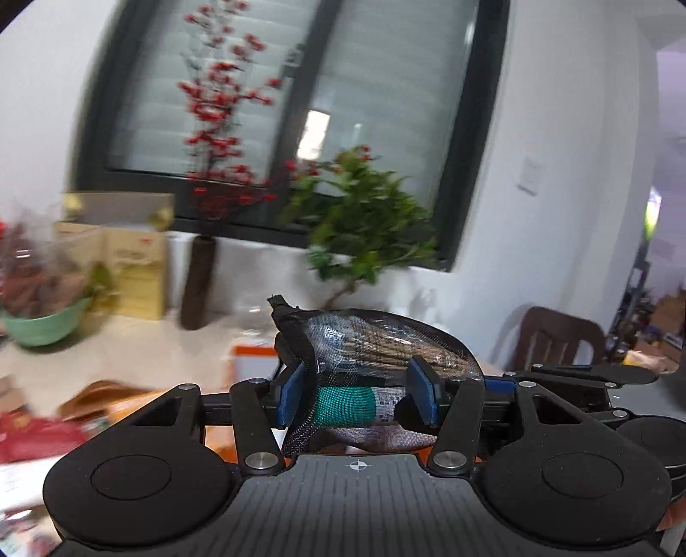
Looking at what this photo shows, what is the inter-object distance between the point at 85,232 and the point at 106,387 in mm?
251

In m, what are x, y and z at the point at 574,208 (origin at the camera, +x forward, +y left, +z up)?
(0.830, -0.699, 0.259)

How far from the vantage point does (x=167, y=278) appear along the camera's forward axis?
543 mm

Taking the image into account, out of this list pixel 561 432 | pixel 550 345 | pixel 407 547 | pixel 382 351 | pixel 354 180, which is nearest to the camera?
pixel 407 547

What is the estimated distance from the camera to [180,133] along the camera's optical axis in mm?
582

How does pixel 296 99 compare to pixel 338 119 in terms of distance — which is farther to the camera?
pixel 338 119

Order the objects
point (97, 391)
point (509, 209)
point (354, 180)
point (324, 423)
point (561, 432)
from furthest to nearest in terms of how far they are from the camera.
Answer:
point (509, 209) > point (354, 180) > point (97, 391) > point (324, 423) > point (561, 432)

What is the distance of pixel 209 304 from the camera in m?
0.596

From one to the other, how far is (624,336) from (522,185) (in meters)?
1.167

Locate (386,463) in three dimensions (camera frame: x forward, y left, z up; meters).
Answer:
(0.060, -0.007, -0.037)

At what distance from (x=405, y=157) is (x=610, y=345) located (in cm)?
142.3

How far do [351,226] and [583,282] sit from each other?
37.39 inches

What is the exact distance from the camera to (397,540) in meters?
0.038

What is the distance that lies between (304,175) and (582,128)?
2.949 feet

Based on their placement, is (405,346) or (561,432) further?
(405,346)

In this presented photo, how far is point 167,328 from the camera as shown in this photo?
498 millimetres

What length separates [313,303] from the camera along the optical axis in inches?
26.06

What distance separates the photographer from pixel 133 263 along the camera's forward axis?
45.9 cm

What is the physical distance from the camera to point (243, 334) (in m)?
0.548

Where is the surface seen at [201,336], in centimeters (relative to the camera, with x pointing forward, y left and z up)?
(51.0, 26.8, -8.1)

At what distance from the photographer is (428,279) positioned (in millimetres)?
753

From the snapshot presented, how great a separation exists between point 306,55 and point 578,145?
83.0 cm
